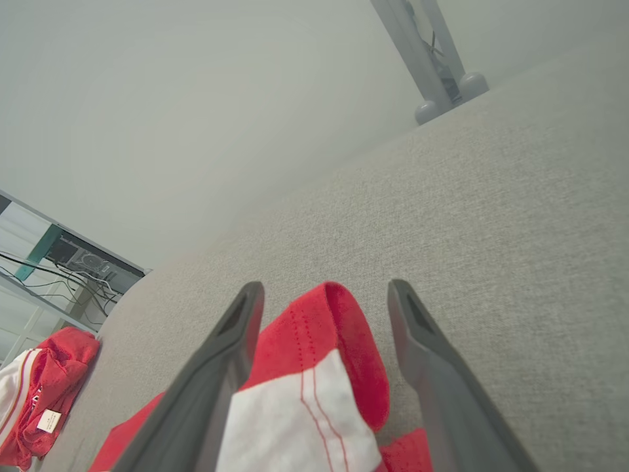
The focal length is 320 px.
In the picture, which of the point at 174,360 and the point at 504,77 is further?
the point at 504,77

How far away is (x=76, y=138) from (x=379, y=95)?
62.9 cm

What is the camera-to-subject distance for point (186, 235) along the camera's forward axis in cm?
90.4

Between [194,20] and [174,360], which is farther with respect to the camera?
[194,20]

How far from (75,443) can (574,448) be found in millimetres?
490

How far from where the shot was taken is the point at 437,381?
69mm

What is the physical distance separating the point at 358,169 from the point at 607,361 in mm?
248

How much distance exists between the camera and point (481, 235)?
176 mm

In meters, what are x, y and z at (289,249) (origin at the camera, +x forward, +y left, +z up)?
(0.296, 0.022, -0.013)

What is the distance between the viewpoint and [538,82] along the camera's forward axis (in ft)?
0.757

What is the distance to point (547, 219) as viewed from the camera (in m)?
0.157

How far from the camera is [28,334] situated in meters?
2.112

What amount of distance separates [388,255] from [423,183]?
0.216 ft

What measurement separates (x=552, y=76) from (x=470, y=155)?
80mm

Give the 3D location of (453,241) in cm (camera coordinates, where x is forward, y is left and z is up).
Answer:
(18.5, -8.0, -0.3)

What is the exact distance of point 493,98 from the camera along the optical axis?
0.259 metres

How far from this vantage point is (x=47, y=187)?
0.820m

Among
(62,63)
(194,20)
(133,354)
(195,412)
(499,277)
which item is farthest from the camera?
(62,63)

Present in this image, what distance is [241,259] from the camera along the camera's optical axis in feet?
1.154

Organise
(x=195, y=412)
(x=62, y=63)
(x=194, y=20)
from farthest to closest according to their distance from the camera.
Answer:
(x=62, y=63), (x=194, y=20), (x=195, y=412)

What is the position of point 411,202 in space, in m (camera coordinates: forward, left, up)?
(0.231, -0.069, 0.024)

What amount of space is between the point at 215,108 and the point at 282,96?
128mm

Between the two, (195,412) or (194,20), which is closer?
(195,412)
